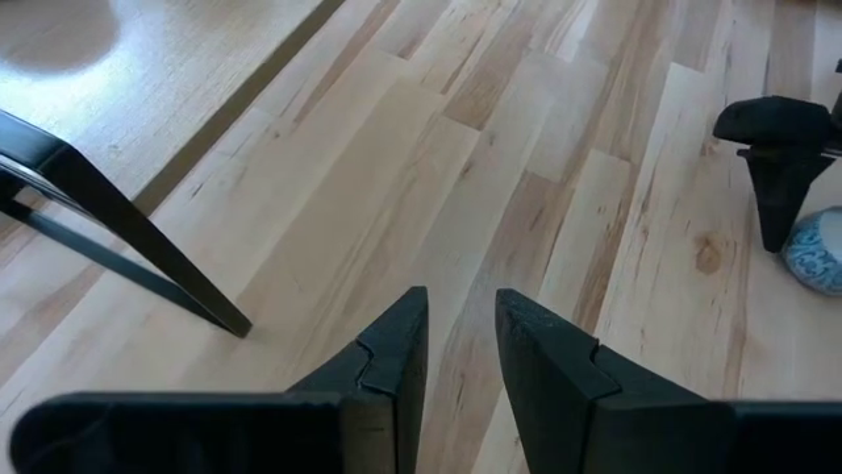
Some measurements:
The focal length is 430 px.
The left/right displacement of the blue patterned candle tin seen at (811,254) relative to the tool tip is 0.263 meters right.
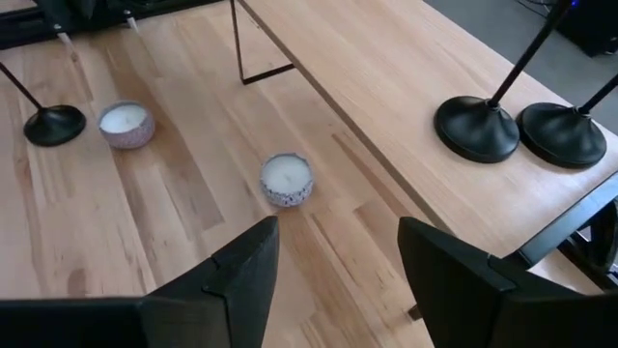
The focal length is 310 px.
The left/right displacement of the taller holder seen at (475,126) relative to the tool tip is 0.116 meters right.
